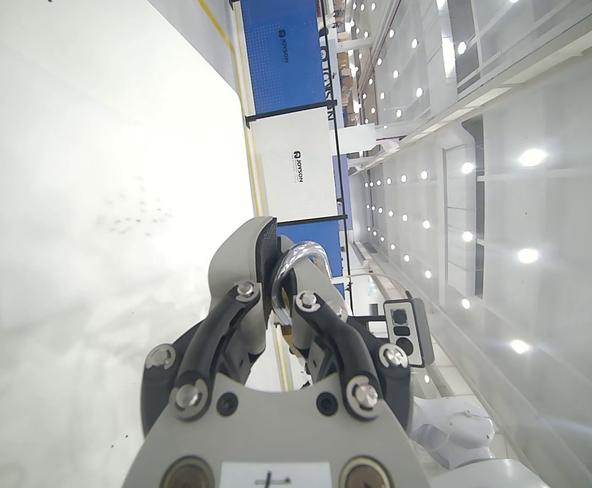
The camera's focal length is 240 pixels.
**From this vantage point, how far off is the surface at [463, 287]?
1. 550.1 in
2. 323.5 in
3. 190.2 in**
2.

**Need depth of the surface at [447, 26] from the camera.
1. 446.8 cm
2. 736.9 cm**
2.

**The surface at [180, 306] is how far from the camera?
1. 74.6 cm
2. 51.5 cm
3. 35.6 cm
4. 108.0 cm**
3.

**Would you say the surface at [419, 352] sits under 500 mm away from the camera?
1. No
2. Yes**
2.

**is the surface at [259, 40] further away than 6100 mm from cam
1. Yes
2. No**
2.

